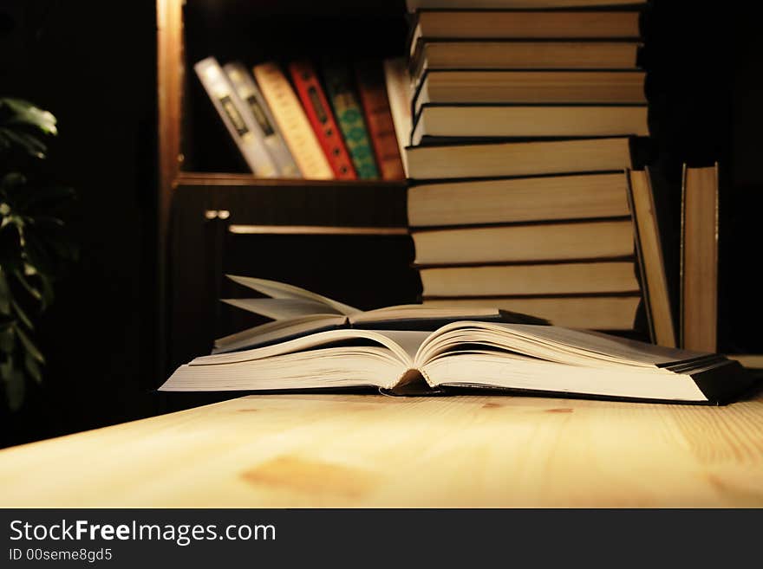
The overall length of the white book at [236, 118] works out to 0.6 feet.
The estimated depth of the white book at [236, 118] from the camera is 5.9 feet.
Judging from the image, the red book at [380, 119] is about 0.6 feet long.
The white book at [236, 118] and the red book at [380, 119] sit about 0.7 feet from each other.
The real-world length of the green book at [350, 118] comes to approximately 0.6 feet.
